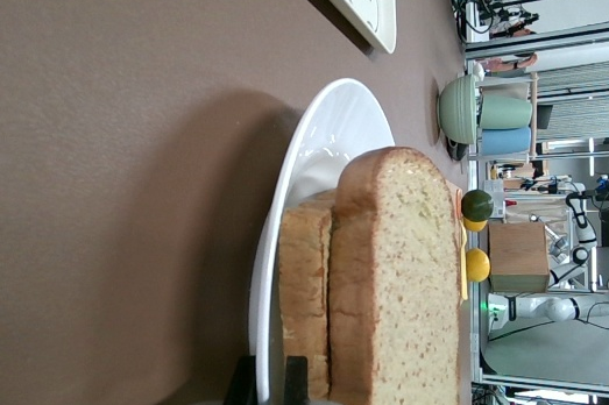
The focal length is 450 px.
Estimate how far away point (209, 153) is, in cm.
16.6
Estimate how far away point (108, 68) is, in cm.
12.5
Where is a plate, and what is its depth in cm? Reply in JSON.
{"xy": [342, 125], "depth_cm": 23.3}
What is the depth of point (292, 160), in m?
0.144
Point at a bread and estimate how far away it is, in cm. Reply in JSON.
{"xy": [306, 224], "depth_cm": 16.5}
